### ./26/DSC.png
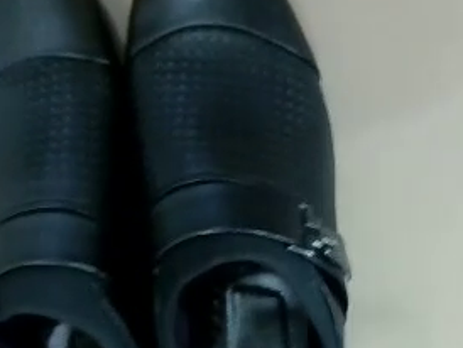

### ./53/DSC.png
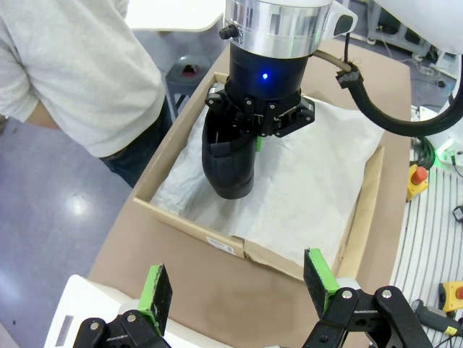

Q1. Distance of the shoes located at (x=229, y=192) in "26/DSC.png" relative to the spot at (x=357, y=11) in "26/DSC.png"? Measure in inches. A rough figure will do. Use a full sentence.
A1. From the spot at (x=357, y=11) in "26/DSC.png" to the shoes located at (x=229, y=192) in "26/DSC.png" it is 5 inches.

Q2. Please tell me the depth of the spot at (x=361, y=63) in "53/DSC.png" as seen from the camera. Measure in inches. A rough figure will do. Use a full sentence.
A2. Measured from the camera, the spot at (x=361, y=63) in "53/DSC.png" is 27 inches away.

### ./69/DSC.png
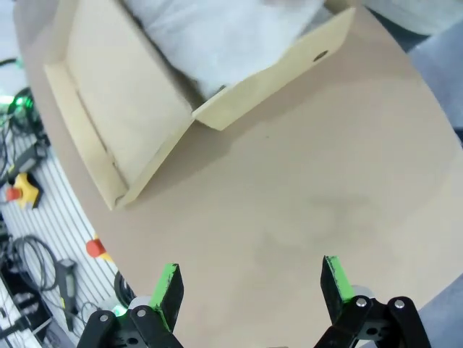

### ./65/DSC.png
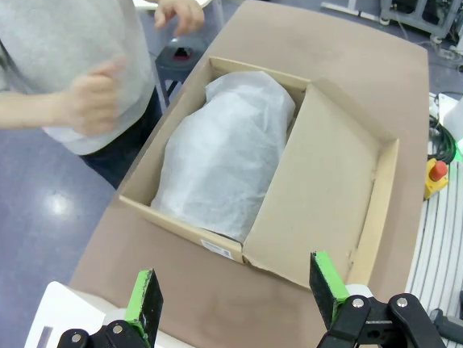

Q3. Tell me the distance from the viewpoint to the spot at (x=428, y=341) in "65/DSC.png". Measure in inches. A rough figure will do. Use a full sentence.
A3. From where the picture was taken, the spot at (x=428, y=341) in "65/DSC.png" is about 3 inches away.

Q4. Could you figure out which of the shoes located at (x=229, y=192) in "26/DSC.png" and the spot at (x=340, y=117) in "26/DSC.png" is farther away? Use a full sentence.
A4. Measured from the camera, the farther of the shoes located at (x=229, y=192) in "26/DSC.png" and the spot at (x=340, y=117) in "26/DSC.png" is the spot at (x=340, y=117) in "26/DSC.png".

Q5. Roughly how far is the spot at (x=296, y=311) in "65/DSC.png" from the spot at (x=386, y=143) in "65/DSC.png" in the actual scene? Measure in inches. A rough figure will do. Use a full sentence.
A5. As the crow flies, the spot at (x=296, y=311) in "65/DSC.png" to the spot at (x=386, y=143) in "65/DSC.png" is 14 inches.

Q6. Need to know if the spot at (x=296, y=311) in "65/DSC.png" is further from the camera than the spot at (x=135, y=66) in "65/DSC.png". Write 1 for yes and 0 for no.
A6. 0

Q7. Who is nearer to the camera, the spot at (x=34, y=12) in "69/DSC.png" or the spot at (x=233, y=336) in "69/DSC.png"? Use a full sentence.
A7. Of the spot at (x=34, y=12) in "69/DSC.png" and the spot at (x=233, y=336) in "69/DSC.png", the one in front from the camera's view is the spot at (x=233, y=336) in "69/DSC.png".

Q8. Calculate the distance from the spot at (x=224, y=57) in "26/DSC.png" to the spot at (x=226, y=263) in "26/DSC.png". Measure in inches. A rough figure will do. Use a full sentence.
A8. In the real scene, the spot at (x=224, y=57) in "26/DSC.png" and the spot at (x=226, y=263) in "26/DSC.png" are separated by 3 inches, point to point.

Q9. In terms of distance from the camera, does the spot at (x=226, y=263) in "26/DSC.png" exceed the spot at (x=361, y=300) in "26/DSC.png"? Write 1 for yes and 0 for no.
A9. 0

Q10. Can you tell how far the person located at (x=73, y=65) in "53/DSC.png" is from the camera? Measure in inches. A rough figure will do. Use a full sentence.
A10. Looking through the camera, the person located at (x=73, y=65) in "53/DSC.png" is about 17 inches away.

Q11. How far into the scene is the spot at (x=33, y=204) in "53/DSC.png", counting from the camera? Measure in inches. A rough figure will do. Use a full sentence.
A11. Looking through the camera, the spot at (x=33, y=204) in "53/DSC.png" is about 64 inches away.

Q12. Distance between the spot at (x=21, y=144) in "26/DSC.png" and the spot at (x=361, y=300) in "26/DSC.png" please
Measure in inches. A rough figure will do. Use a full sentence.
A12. Measured in 3D, the distance from the spot at (x=21, y=144) in "26/DSC.png" to the spot at (x=361, y=300) in "26/DSC.png" is 7 inches.

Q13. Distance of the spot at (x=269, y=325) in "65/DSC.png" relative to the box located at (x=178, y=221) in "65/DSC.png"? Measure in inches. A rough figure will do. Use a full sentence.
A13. The box located at (x=178, y=221) in "65/DSC.png" and the spot at (x=269, y=325) in "65/DSC.png" are 9 inches apart.

